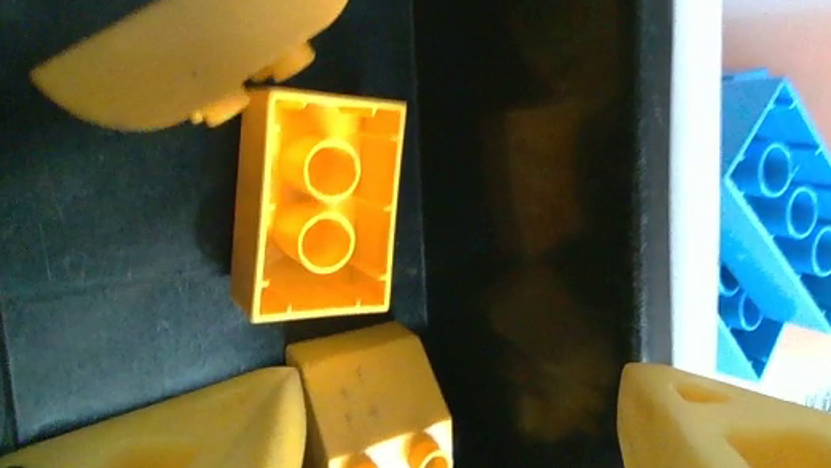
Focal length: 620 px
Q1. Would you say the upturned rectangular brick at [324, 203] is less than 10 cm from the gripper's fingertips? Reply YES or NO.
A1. YES.

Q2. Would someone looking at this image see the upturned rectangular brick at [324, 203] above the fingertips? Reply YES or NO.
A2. YES.

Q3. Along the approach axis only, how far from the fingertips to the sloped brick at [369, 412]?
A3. 3.4 cm.

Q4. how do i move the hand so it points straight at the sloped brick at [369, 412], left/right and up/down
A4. Left by 2.1 cm; down by 4.1 cm.

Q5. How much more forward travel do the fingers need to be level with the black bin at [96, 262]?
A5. 4.0 cm.

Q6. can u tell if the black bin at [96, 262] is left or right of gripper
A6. Left.

